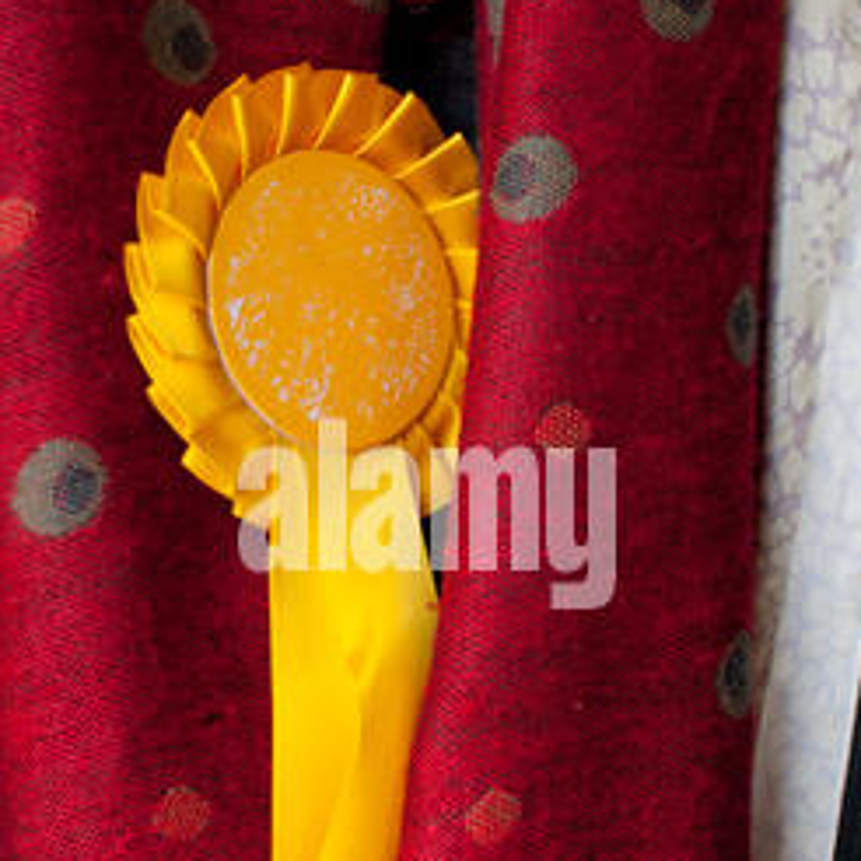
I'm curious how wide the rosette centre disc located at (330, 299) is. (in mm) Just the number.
54

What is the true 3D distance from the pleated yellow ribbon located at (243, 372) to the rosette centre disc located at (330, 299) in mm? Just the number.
23

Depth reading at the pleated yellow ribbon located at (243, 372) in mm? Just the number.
411

